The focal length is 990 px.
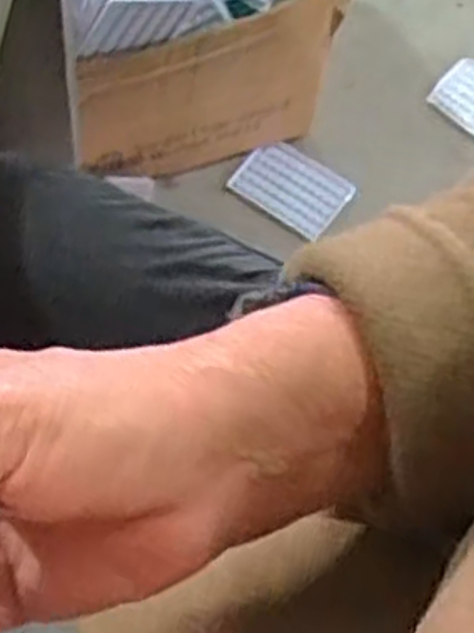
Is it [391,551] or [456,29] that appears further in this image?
[456,29]

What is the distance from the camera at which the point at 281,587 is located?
345mm

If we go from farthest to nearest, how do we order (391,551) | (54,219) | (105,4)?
(105,4) > (54,219) > (391,551)

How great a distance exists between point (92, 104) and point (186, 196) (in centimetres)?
22.5

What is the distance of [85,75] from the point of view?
0.920 m

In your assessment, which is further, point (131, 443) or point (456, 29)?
point (456, 29)

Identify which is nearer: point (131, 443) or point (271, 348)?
point (131, 443)

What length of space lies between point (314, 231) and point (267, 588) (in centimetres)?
83.7

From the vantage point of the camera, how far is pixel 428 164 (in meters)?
1.213

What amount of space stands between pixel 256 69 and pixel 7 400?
33.33 inches

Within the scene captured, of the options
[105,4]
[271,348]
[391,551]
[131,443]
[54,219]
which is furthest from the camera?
[105,4]

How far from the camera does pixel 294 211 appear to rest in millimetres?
1165

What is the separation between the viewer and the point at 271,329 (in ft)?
0.881

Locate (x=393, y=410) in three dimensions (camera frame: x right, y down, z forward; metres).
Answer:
(0.042, 0.025, 0.276)

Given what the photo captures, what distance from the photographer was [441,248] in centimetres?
28.3

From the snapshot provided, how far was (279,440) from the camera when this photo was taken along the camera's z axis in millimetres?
266

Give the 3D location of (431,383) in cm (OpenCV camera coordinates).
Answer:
(5.2, 1.8, 27.5)

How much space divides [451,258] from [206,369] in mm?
78

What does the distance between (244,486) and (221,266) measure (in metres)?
0.191

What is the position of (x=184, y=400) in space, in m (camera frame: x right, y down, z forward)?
(-0.013, 0.020, 0.245)

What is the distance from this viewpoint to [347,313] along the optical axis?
0.273m

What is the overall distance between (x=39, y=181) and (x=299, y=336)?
19.9 centimetres

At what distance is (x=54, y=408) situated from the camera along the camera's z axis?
22.7 cm
